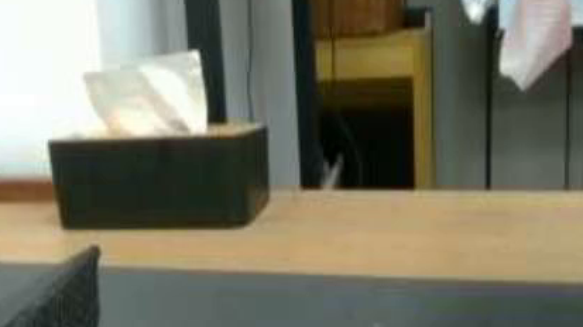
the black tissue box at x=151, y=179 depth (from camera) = 0.761 m.
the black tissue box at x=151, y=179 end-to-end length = 0.242 m.
